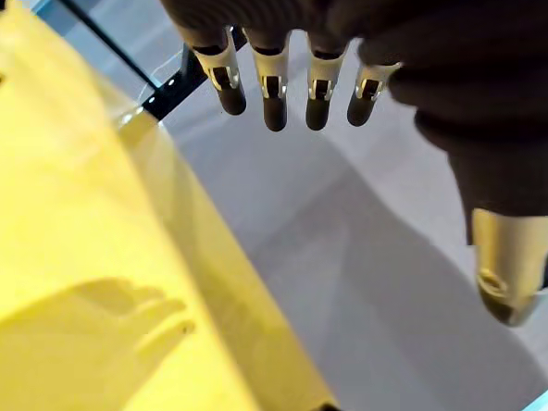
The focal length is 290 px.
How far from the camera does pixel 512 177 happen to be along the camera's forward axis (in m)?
0.09

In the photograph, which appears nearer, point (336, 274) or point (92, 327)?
point (92, 327)

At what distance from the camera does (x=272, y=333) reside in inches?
12.95

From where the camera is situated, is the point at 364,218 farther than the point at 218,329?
Yes

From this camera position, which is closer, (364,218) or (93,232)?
(93,232)

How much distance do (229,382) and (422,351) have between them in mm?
492

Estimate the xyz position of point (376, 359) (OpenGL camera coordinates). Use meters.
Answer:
(0.206, -0.312, -0.562)

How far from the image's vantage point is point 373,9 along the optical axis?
8.3 centimetres

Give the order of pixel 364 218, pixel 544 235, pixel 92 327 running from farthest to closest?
1. pixel 364 218
2. pixel 92 327
3. pixel 544 235

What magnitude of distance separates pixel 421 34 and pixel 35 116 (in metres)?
0.28

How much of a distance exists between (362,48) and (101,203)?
0.723ft

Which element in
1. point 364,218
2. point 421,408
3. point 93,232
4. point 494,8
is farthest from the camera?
point 364,218

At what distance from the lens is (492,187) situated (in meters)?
0.10

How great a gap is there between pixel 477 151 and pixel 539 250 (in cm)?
5.1

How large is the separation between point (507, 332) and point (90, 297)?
66.9 cm

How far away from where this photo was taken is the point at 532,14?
2.68 inches

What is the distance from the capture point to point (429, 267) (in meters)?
0.60

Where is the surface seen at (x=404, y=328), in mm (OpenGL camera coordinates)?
(267, -250, -567)

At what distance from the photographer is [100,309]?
6.42 inches

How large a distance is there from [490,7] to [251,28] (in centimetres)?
5.9

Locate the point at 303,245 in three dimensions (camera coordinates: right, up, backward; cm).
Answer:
(7.2, -10.0, -70.1)

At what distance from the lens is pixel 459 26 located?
0.252 ft

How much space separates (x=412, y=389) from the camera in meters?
0.52
